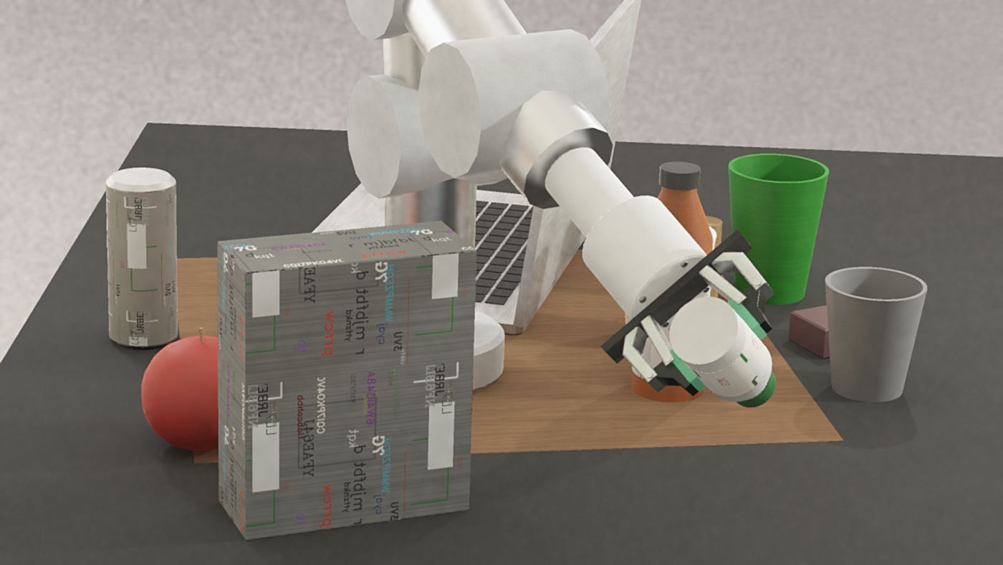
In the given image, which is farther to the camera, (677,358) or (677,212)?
(677,212)

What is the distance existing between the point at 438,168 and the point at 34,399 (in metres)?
0.343

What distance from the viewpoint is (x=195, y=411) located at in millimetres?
1729

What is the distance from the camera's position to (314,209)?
2.303 metres

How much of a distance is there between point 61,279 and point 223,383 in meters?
0.492

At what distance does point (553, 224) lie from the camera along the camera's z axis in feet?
6.683

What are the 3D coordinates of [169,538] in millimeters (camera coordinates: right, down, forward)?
(-216, 167, 1636)

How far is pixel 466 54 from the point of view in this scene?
5.393 ft

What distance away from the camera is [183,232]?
222.7 centimetres

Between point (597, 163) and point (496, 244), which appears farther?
point (496, 244)

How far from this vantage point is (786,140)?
194.91 inches

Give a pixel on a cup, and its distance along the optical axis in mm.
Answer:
(777, 219), 2063 mm

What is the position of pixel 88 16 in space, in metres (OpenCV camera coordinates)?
(-0.941, -0.606, 5.732)

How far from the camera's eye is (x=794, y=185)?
2.051 metres

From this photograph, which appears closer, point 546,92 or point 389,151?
point 546,92

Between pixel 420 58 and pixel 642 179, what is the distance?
0.634m

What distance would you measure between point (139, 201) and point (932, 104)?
3.546m

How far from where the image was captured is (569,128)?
162.9cm
